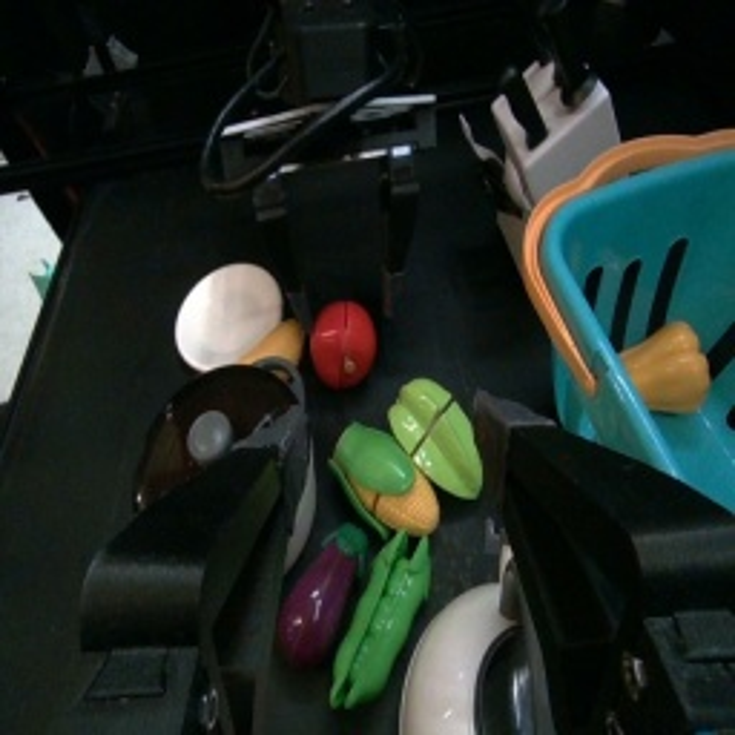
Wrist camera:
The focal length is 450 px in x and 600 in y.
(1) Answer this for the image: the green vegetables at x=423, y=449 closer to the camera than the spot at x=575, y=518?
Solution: no
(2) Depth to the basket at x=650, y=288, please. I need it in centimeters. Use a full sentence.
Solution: The camera sees the basket at x=650, y=288 at a depth of 32.1cm.
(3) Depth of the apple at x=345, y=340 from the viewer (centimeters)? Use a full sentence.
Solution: The camera is separated from the apple at x=345, y=340 by 35.6cm.
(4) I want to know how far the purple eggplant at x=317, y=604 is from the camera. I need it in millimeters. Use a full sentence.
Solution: The purple eggplant at x=317, y=604 lies at roughly 271mm from the camera.
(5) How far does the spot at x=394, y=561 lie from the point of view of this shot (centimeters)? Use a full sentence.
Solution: The depth of the spot at x=394, y=561 is 29.0cm.
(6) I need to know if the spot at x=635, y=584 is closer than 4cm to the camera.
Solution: no
